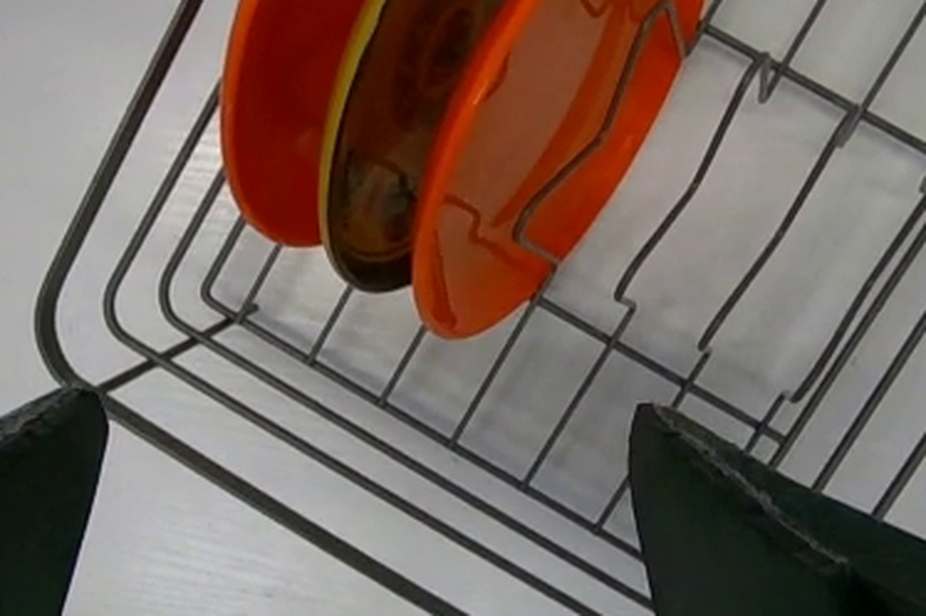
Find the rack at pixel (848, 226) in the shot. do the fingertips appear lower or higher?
Lower.

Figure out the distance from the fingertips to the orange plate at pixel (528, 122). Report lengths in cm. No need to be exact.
Approximately 13 centimetres.

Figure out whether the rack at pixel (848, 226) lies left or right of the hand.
Right.

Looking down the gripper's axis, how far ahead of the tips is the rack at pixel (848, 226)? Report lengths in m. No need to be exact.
Approximately 0.16 metres.

